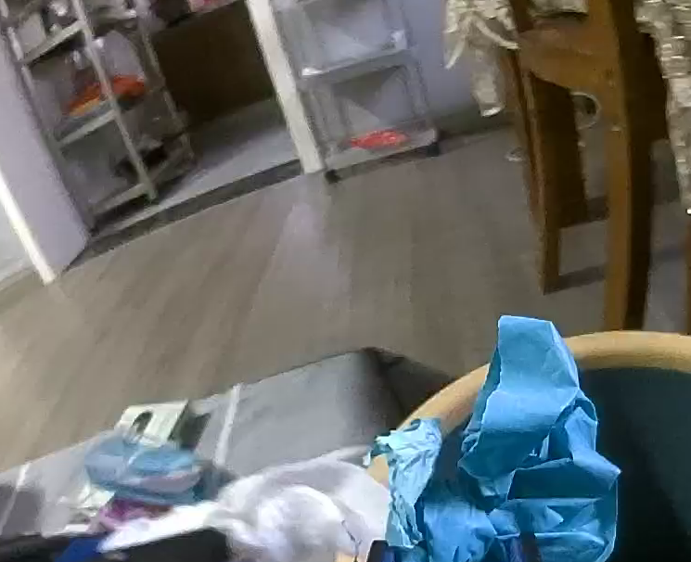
the point at (596, 205) camera depth - 105 cm
closer: the point at (151, 294) or the point at (386, 283) - the point at (386, 283)
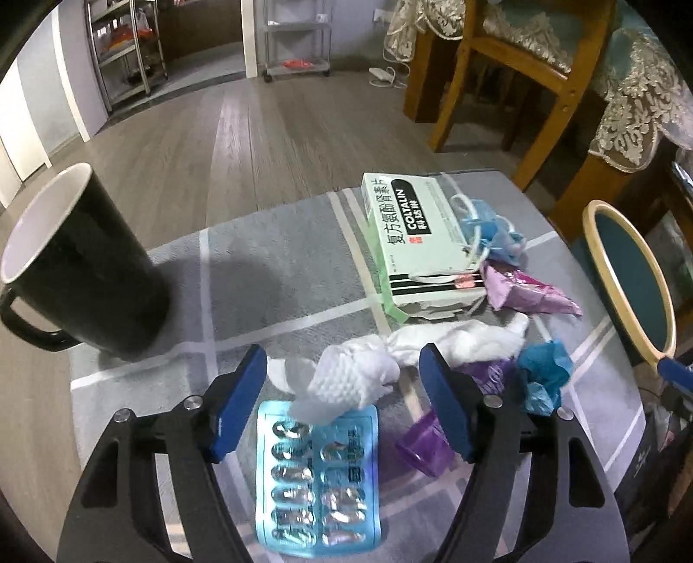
the point at (307, 432) camera depth - 13 cm
closer: the point at (422, 217) or the point at (133, 331) - the point at (133, 331)
